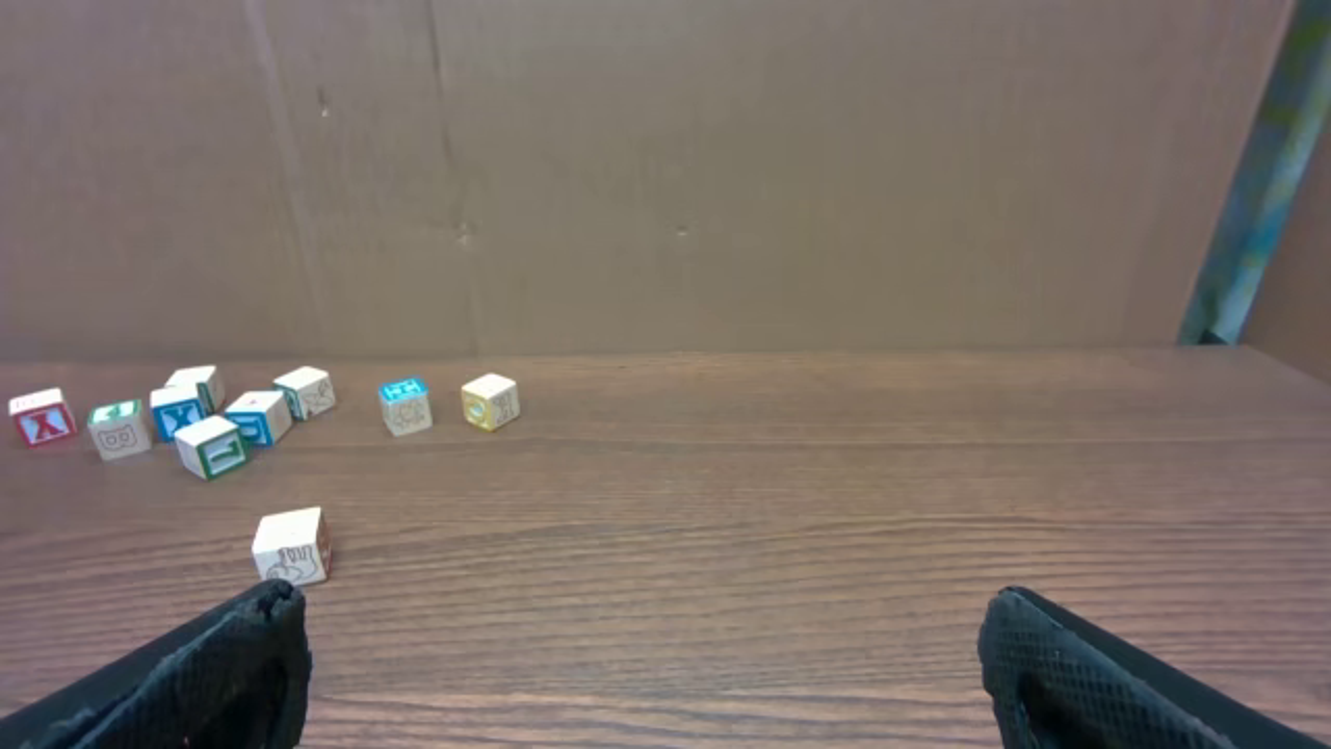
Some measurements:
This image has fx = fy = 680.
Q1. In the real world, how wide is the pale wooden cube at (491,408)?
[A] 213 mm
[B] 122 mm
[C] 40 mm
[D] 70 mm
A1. [C] 40 mm

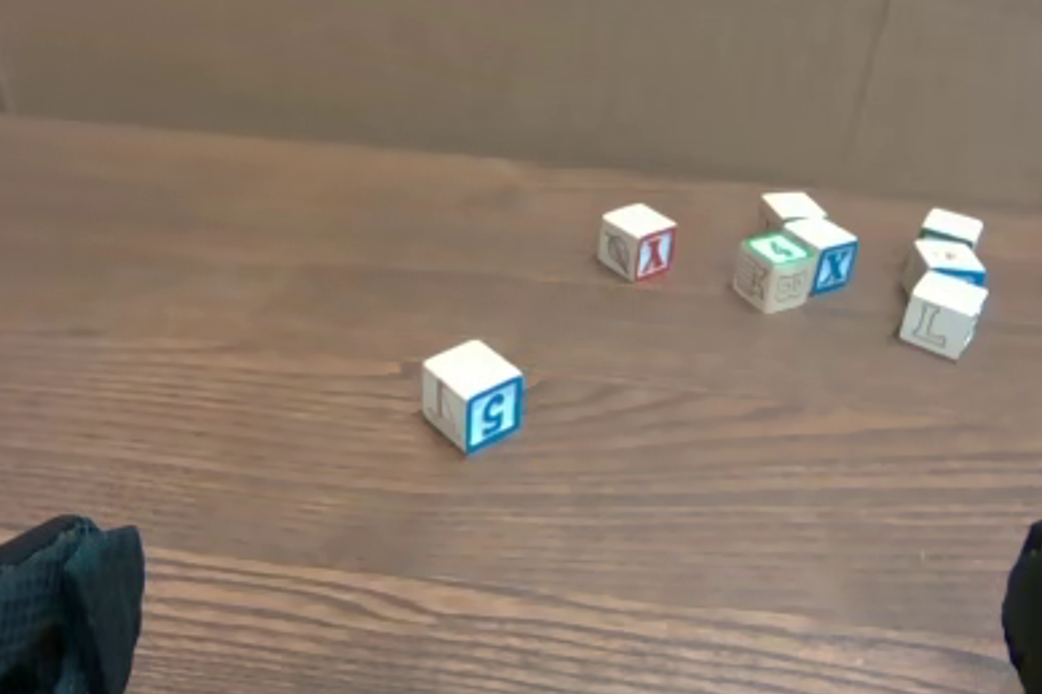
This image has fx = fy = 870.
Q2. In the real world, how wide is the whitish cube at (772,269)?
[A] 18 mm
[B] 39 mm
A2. [B] 39 mm

